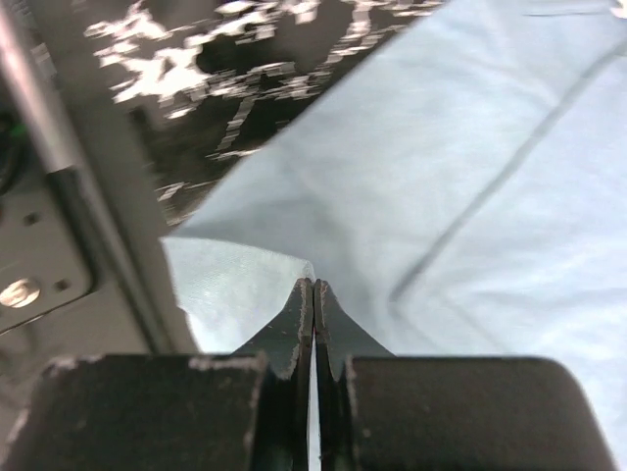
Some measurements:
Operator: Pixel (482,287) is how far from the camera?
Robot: Pixel (482,287) sits about 23.1 cm away.
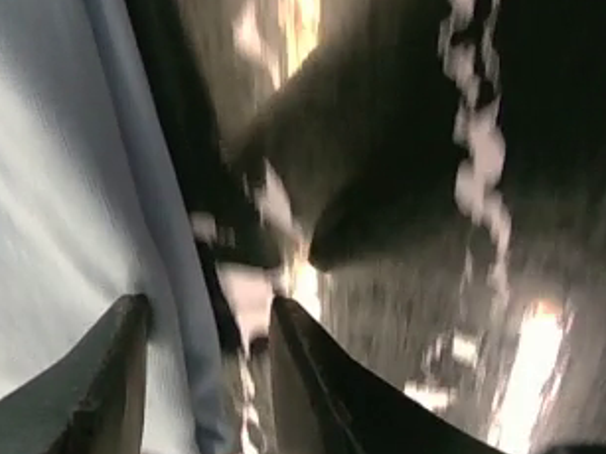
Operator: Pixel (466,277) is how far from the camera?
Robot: Pixel (466,277) sits about 14.1 cm away.
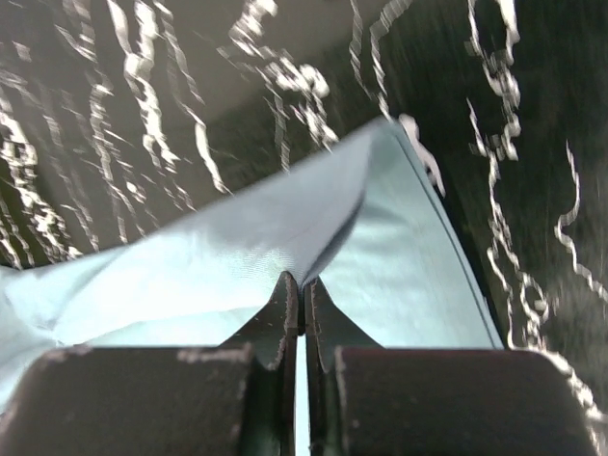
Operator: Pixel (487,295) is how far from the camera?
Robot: Pixel (487,295) sits about 20.9 cm away.
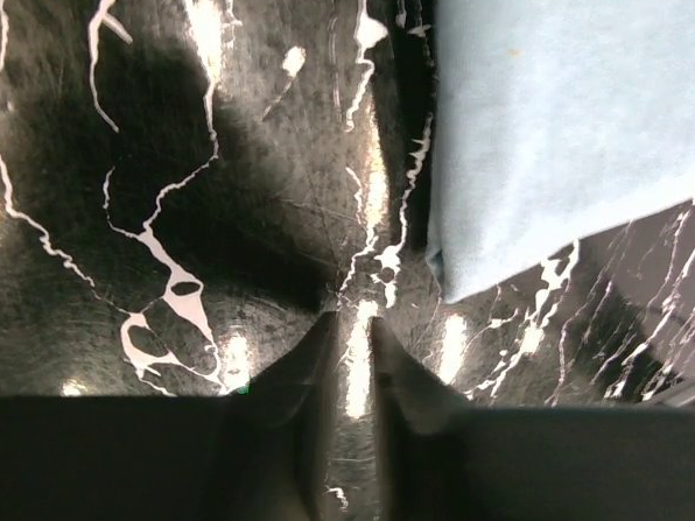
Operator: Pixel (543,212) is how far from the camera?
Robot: Pixel (543,212) sits about 14.9 cm away.
